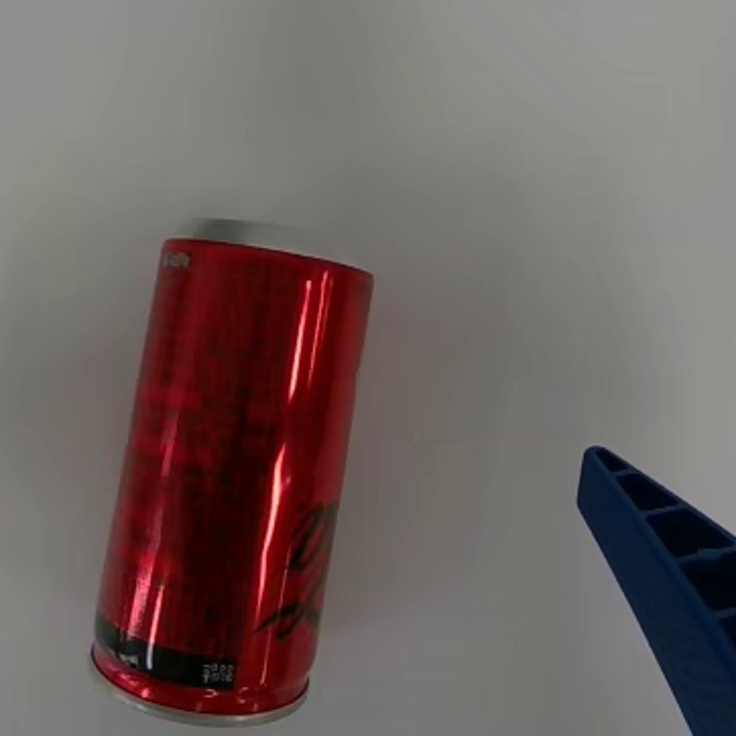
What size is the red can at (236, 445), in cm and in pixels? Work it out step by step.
Actual size ≈ 12.0 cm
Edge pixels: (192, 717), (272, 225)
Size in pixels = sqrt((272 - 192)^2 + (717 - 225)^2) = 498 px
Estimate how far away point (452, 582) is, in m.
0.211
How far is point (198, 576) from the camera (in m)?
0.165
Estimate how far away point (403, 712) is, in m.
0.209
